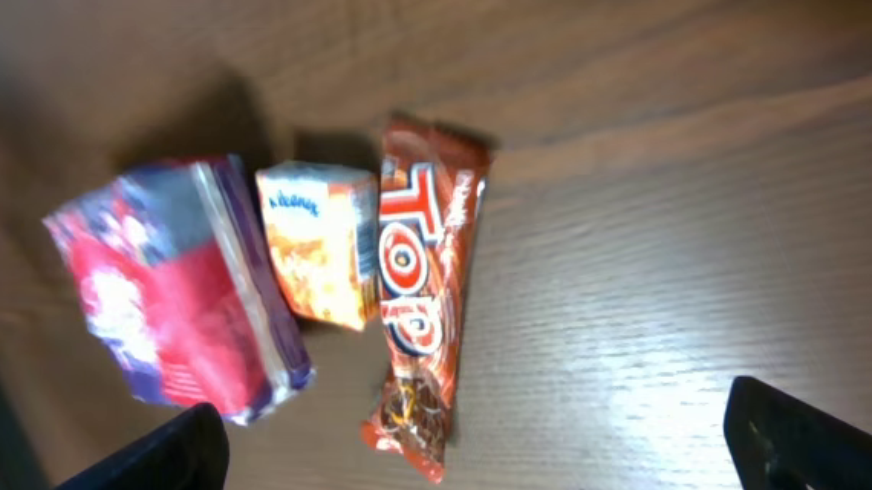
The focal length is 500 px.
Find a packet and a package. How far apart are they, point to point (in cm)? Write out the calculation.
Packet: pixel (436, 163), depth ≈ 21.3 cm
Package: pixel (156, 236), depth ≈ 20.7 cm
Offset in the image plane ≈ 12.2 cm
Depth offset = 21.3 - 20.7 = 0.6 cm
Straight-line distance = √(offset in the image plane² + depth offset²) = √(12.2² + 0.6²) = 12.2 cm
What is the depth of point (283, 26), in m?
0.232
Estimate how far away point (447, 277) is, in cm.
22.5
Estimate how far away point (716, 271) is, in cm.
19.1
